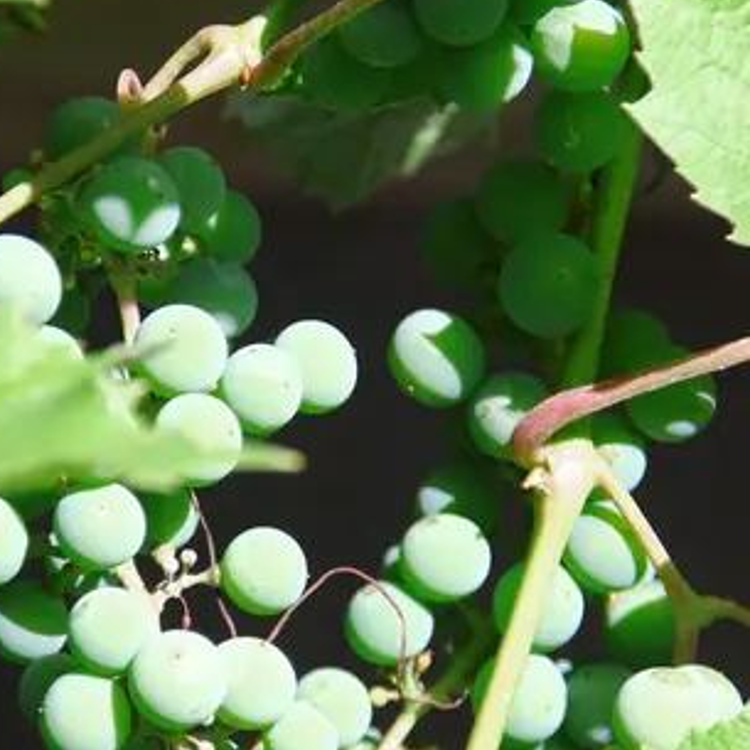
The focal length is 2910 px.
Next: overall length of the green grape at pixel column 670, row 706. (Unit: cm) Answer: 1.7cm
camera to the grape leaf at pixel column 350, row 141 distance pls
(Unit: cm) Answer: 49.8cm
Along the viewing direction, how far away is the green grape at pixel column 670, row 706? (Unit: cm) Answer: 38.9cm
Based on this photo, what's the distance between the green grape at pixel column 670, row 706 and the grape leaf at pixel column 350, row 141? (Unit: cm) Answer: 14.3cm
